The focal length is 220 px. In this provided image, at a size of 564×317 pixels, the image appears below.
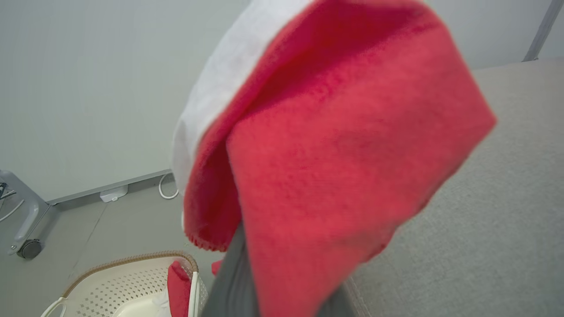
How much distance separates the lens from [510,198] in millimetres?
216

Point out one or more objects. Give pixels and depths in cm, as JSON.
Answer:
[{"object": "basket", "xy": [124, 278], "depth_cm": 47.7}, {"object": "seat", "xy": [484, 228], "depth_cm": 20.0}]

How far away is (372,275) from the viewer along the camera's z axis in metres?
0.202

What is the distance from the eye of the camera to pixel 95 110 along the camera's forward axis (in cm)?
62.9

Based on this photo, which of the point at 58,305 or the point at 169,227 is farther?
the point at 169,227

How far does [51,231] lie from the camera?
74.6 cm

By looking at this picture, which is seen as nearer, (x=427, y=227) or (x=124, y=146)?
(x=427, y=227)

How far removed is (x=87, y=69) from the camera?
56.4cm

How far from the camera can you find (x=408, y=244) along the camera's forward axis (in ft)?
0.684

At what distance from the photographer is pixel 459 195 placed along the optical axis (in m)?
0.230

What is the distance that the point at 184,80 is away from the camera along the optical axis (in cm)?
64.6

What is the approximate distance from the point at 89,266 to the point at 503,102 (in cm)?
107.8

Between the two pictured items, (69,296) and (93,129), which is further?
(93,129)

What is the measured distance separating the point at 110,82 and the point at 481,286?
0.843m

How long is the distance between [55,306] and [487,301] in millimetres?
664

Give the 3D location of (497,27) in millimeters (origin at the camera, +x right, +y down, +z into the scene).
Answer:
(818, -490, 751)

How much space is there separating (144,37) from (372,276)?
28.17 inches

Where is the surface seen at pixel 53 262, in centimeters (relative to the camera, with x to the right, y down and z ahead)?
(-72.7, 33.9, 64.9)
